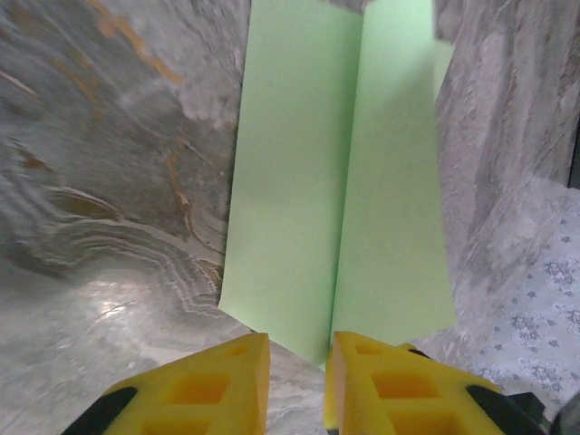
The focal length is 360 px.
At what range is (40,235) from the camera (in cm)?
7.8

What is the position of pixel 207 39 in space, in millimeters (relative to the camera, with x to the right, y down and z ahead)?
(-20, -42, 83)

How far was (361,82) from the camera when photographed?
0.397ft

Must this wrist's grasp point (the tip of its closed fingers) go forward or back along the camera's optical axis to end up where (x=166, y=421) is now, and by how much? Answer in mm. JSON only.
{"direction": "back", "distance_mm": 35}

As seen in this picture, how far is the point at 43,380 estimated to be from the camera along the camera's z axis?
0.305ft

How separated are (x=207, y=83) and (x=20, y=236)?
54 millimetres

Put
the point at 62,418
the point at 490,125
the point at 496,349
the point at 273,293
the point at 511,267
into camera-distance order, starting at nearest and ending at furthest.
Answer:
the point at 62,418 < the point at 273,293 < the point at 490,125 < the point at 511,267 < the point at 496,349

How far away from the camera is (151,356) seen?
0.377 feet

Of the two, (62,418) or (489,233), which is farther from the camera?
(489,233)

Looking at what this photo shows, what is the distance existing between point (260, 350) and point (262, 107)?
0.065 metres

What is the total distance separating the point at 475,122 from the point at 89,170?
7.70 inches

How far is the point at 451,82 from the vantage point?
0.538 ft

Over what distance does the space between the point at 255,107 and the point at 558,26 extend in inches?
9.03

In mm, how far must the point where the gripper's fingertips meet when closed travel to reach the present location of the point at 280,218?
48

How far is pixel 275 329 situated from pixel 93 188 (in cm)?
9.8

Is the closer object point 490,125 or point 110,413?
point 110,413

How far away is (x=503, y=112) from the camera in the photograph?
0.723ft

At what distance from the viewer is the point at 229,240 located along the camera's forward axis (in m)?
0.115

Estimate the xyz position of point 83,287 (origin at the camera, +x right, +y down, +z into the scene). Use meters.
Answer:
(-0.054, 0.018, 0.090)

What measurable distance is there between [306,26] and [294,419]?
0.208 meters

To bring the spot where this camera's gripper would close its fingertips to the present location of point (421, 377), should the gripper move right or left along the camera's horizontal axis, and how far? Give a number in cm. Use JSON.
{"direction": "right", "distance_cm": 2.3}

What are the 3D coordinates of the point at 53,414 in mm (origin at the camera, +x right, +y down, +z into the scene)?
(-68, 56, 100)

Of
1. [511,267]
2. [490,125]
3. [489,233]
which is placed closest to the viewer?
[490,125]

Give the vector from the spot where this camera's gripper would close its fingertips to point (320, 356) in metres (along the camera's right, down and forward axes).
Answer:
(0.012, 0.035, 0.086)

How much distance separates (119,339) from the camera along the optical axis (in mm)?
103

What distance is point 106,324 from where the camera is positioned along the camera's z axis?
9.8 centimetres

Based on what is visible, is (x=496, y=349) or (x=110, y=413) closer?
(x=110, y=413)
